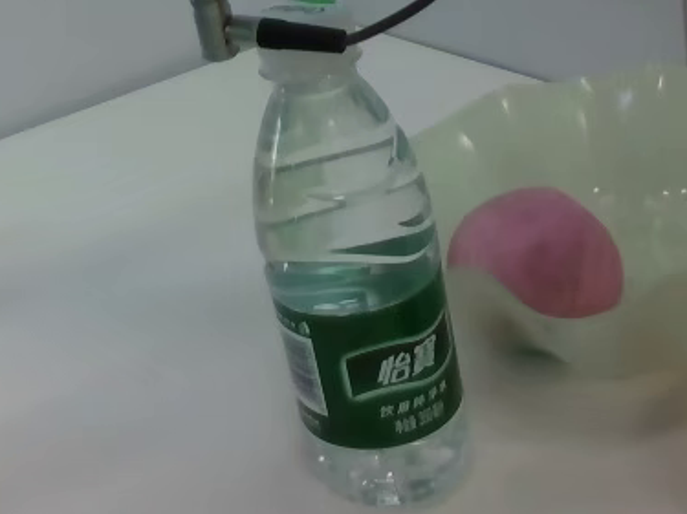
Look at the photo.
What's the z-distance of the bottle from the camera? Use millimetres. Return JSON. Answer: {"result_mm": 355}
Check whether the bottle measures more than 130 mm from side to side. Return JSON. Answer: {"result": false}
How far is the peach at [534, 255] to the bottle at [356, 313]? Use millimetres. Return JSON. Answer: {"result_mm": 103}
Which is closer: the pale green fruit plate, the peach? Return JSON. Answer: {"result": "peach"}
